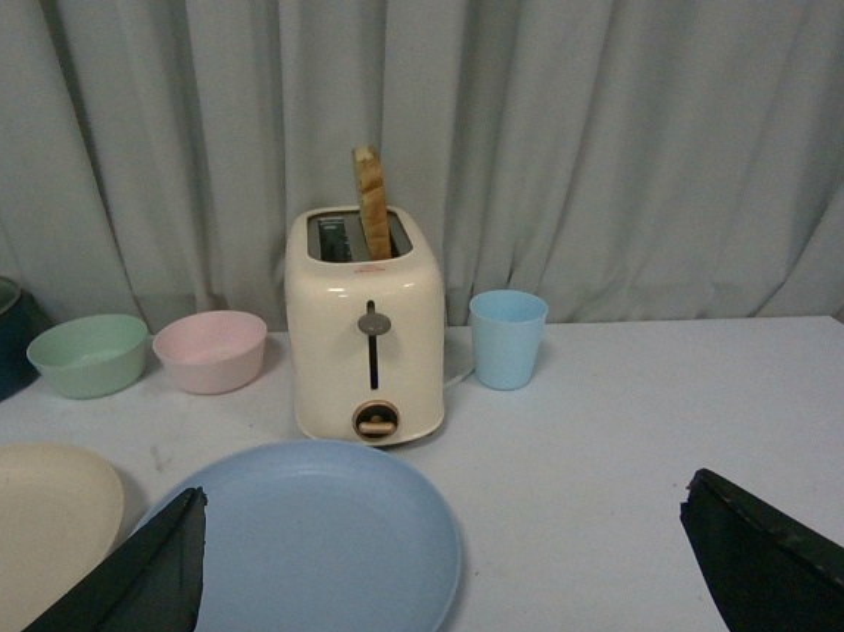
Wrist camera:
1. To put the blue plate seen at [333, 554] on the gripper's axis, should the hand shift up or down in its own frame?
down
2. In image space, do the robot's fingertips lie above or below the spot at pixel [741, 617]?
above
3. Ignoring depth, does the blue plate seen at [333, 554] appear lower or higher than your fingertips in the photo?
lower
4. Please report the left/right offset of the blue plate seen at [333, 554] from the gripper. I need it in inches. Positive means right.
-1.5
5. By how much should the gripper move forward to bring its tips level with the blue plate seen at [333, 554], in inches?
8.3
